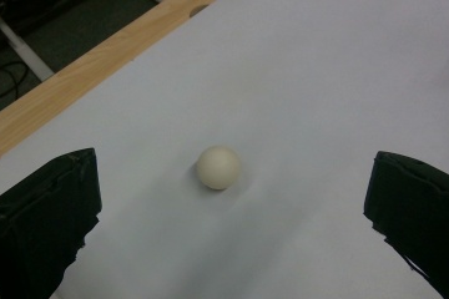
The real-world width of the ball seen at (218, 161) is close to 3.9 centimeters.
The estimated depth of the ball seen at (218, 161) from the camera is 23.4 centimeters.
